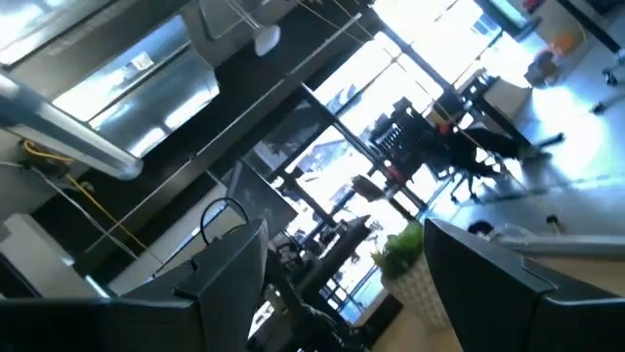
Prompt: How far is pixel column 603, row 213 from where the picture was taken? No need to be exact.
Response: 1.7 metres

Prompt: How far is pixel column 213, row 158 from where the picture was taken? No need to be exact.
Response: 3.5 metres

Prompt: How far is pixel column 127, row 41 from where the picture was taken? No need to be exact.
Response: 2.3 metres

Prompt: How far is pixel column 602, row 226 from where the picture was taken? No need to be exact.
Response: 1.7 metres

Prompt: How far is pixel column 228, row 96 from where the picture was taken? No need to be exact.
Response: 3.6 metres

Prompt: How far is pixel column 104, row 122 from where the picture was taken? No need to be exact.
Response: 2.6 metres

Prompt: Work out how far pixel column 127, row 41 is from pixel column 273, row 193. No need to be exact.
Response: 2.0 metres

Prompt: How far is pixel column 273, row 193 from me, looking through this camera? No need to be exact.
Response: 1.2 metres

